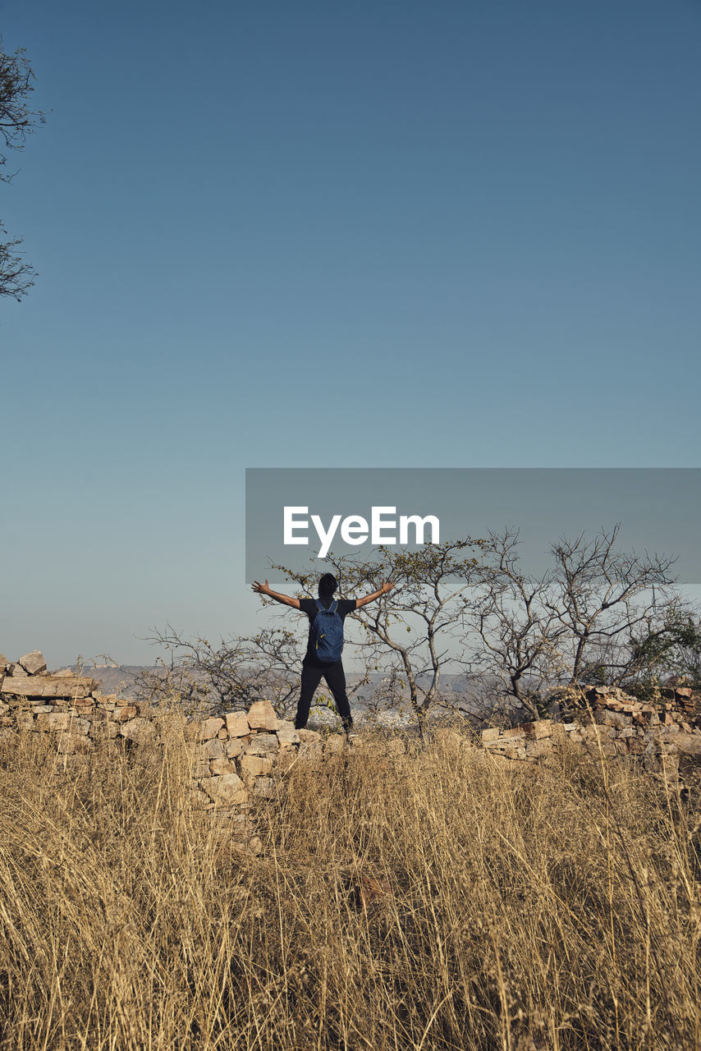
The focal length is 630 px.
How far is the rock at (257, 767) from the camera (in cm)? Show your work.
Opposite edges: (239, 761), (272, 766)
Actual span ≈ 41.0 cm
Span in the image = √((272 − 239)² + (766 − 761)²) = 33 px
Depth = focal length × actual span / span in the image = 630 × 41.0 / 33 = 782.7 cm
